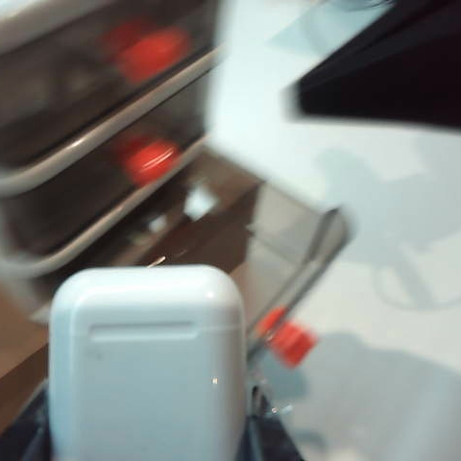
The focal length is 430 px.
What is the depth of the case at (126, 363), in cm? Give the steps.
True size ≈ 4.3 cm
Endpoints: (49, 363), (246, 363)
Size in the image = 246 - 49 = 197 px
Depth = focal length × true size / size in the image = 430 × 4.3 / 197 = 9.4 cm
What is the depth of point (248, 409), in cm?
9.0
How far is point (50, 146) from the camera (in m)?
0.163
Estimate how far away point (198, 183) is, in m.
0.297
